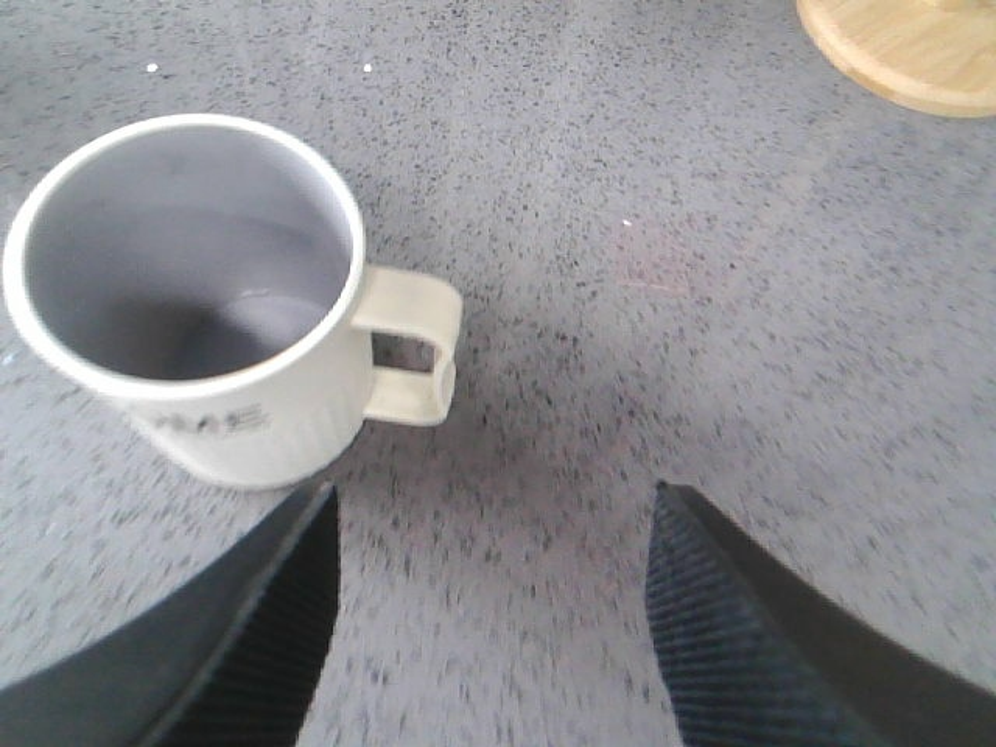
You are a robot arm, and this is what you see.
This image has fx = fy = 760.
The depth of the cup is 0.25 m.
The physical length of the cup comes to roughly 0.12 m.
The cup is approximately 0.08 m in width.
